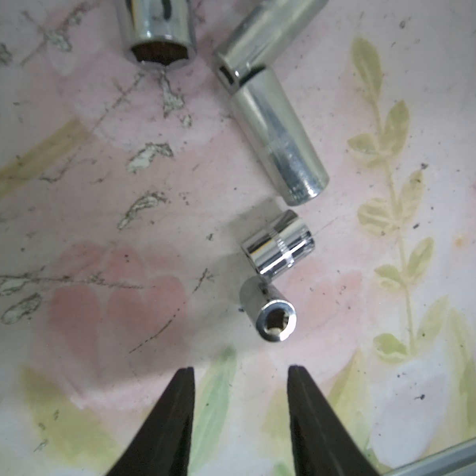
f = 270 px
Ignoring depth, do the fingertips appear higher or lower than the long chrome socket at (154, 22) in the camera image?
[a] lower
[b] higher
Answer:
a
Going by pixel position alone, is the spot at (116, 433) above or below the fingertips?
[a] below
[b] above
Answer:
a
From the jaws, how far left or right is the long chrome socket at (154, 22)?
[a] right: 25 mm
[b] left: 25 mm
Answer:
b
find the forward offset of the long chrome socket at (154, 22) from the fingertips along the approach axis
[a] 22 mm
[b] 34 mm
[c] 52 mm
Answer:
b
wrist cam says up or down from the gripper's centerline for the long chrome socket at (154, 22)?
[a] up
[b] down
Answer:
a
